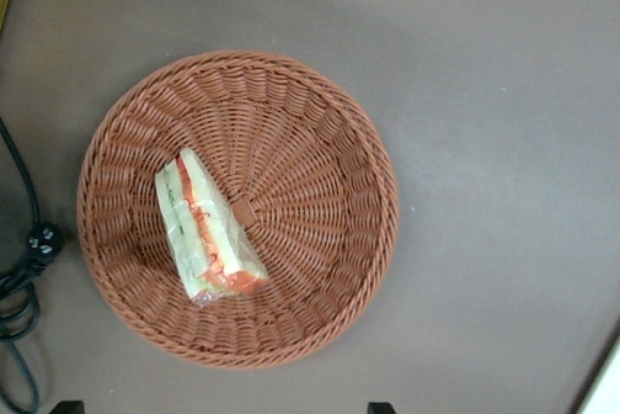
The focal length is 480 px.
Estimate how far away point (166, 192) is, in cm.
43.7
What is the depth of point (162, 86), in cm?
41.3
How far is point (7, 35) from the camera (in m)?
0.46
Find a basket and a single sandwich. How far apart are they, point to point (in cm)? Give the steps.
Basket: pixel (342, 267), depth ≈ 47.6 cm
Single sandwich: pixel (203, 231), depth ≈ 39.1 cm
Gap across the image ≈ 13.1 cm
Depth gap = 47.6 − 39.1 = 8.5 cm
Straight-line distance = √(gap across the image² + depth gap²) = √(13.1² + 8.5²) = 15.6 cm
